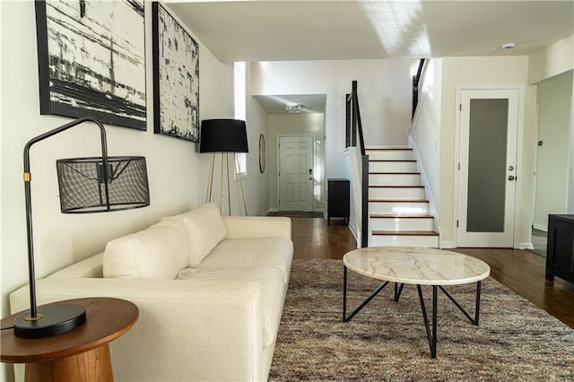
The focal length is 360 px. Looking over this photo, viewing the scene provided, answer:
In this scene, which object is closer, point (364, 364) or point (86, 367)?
point (86, 367)

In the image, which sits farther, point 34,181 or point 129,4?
point 129,4

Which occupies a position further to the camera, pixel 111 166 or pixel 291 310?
pixel 291 310

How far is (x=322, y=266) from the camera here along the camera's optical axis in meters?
3.72

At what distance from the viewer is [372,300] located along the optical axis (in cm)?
277

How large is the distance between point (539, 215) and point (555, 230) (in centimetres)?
321

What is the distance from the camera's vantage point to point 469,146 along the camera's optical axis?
179 inches

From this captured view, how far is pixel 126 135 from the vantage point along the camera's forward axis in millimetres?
2234

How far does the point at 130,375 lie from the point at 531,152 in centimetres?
495

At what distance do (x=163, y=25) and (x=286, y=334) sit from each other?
235cm

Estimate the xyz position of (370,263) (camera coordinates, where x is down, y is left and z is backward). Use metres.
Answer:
(0.46, -0.53, -2.29)

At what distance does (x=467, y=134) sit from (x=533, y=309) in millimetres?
2532

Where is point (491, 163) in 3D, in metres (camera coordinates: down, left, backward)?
(-0.35, -2.58, -4.55)

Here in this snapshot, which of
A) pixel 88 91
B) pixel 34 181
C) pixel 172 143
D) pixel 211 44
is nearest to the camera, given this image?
pixel 34 181

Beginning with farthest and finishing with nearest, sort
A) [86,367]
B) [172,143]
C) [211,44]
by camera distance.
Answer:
[211,44]
[172,143]
[86,367]

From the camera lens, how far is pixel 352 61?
6836 mm

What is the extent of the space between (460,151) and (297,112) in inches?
182

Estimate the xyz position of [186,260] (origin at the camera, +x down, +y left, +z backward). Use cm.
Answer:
(43, 62, -222)

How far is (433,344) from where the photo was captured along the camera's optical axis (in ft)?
6.41

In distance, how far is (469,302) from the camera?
8.95 feet

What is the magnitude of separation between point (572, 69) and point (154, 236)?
4.33 m

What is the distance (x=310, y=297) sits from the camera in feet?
9.38

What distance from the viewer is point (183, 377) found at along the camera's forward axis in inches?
52.9
